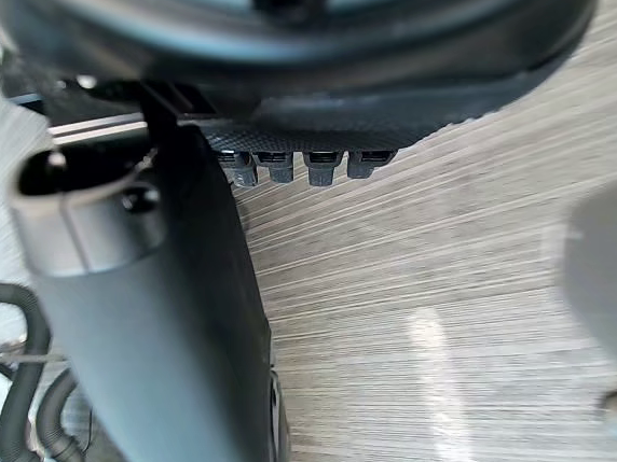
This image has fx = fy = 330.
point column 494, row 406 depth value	0.512 meters
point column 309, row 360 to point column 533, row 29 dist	0.724 meters
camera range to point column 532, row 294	0.502 meters
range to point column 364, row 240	0.659 meters
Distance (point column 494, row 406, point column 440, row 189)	0.364 meters
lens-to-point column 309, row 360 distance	0.700 meters
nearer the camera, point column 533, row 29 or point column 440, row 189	point column 533, row 29
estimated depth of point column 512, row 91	0.053 meters
